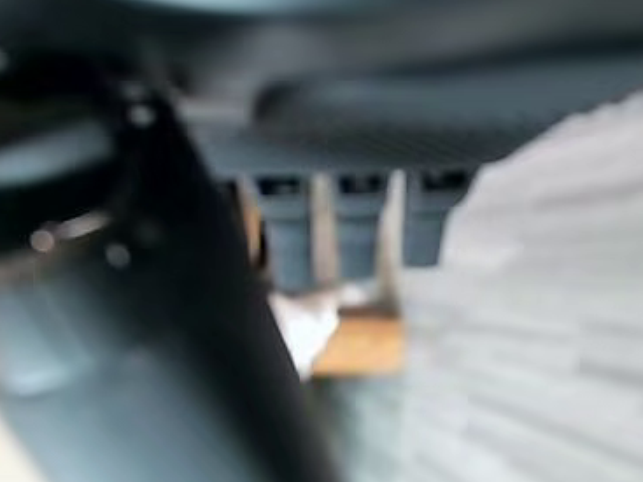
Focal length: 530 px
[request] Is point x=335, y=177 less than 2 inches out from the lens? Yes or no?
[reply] no
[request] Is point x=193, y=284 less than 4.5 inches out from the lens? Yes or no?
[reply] yes
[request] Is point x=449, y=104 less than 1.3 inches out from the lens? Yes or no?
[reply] no
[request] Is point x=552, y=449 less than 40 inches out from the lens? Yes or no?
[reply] yes
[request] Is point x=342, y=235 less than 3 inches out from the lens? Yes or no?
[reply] no
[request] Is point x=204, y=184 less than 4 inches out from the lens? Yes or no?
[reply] yes
